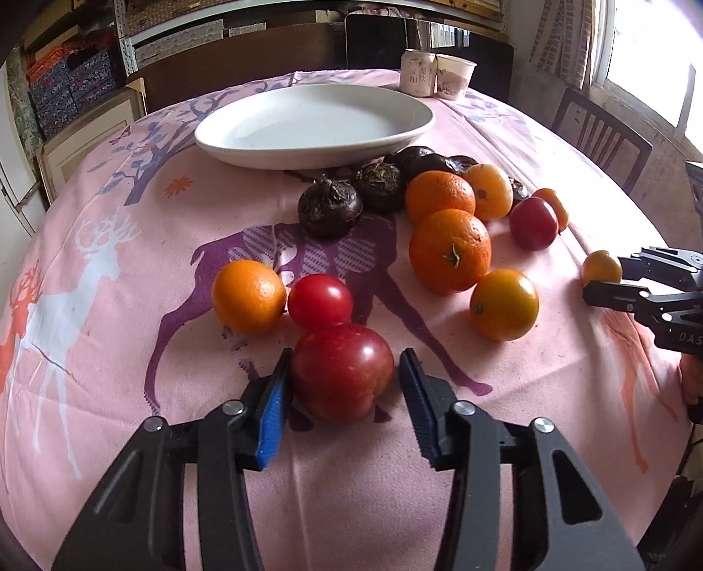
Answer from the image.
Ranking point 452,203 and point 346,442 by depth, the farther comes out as point 452,203.
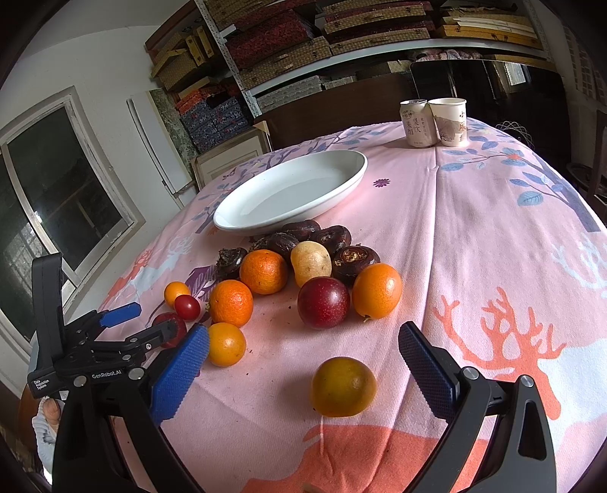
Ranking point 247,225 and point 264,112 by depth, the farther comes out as point 264,112.
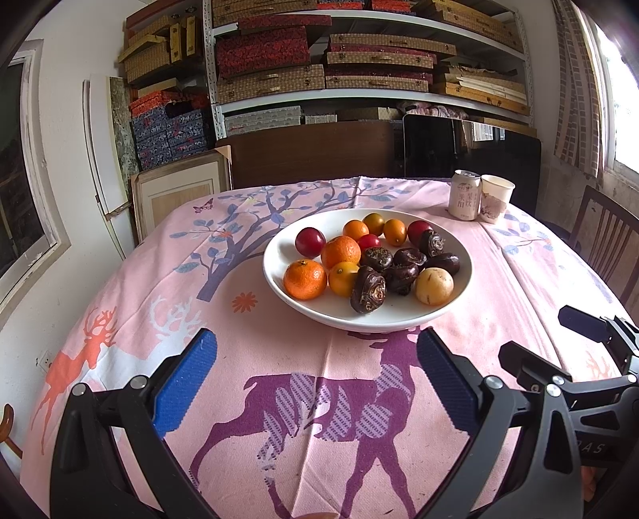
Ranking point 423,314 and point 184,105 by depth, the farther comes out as point 184,105.
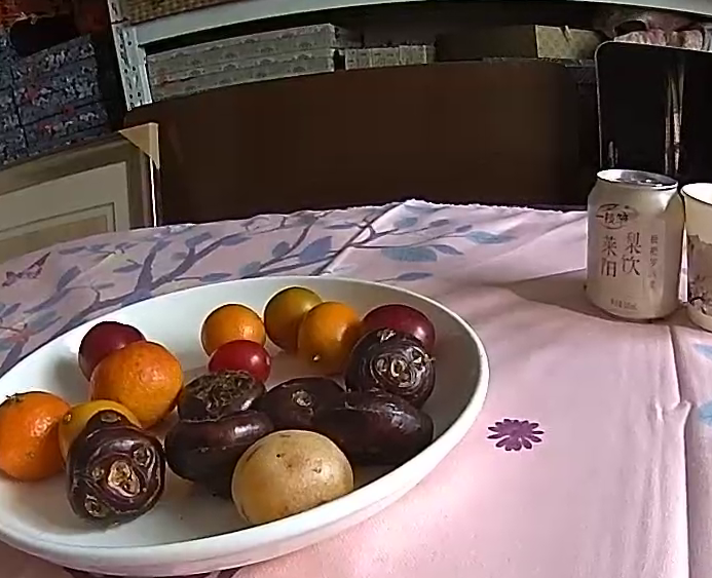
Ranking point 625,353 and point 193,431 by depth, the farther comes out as point 625,353.
